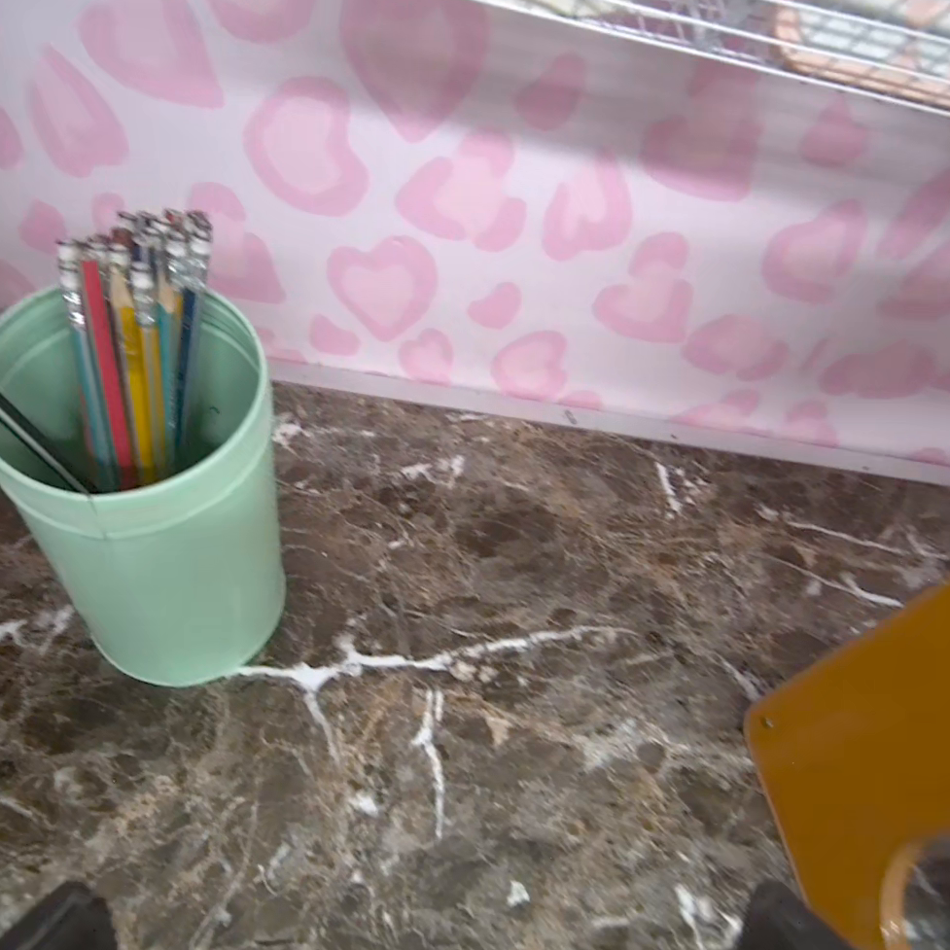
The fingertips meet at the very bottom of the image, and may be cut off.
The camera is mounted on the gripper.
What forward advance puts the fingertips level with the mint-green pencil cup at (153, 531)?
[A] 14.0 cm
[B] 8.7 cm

[A]

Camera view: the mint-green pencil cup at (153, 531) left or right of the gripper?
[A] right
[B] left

[B]

